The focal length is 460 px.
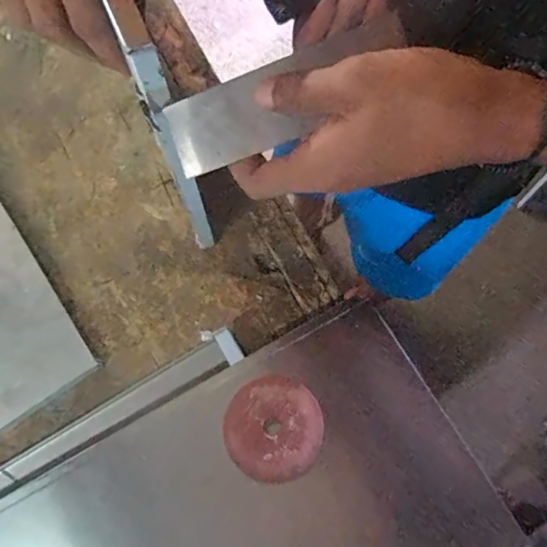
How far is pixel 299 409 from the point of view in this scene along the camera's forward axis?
43.2cm

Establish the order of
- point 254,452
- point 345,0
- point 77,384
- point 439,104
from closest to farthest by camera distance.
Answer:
point 439,104 < point 345,0 < point 254,452 < point 77,384

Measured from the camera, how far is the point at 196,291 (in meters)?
0.51

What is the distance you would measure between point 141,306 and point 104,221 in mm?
116

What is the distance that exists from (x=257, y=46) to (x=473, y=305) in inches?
45.40

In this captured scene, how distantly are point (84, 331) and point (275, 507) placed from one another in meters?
0.68

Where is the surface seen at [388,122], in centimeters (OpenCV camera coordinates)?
(5.3, -7.0, 20.7)

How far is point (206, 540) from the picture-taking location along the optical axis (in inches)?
36.59

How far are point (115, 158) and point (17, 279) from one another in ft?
0.59

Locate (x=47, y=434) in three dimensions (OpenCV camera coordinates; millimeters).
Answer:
(-227, 162, 475)

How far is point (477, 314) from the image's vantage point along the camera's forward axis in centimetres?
146.0

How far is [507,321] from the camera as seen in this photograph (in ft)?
4.62

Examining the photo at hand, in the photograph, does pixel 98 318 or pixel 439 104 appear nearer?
pixel 439 104

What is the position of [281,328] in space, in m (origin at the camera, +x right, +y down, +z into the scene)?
(0.009, 0.059, 0.501)

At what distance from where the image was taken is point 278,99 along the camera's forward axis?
0.24m

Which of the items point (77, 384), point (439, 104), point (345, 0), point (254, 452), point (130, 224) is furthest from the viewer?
point (130, 224)

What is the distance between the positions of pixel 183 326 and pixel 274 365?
0.388 ft

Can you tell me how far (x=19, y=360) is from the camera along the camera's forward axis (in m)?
0.50

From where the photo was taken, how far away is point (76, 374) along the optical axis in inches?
19.35

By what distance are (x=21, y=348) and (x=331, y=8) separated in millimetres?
460

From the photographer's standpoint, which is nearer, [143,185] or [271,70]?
[271,70]

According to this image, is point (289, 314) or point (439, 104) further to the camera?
point (289, 314)

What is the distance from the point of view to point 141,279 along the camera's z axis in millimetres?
520
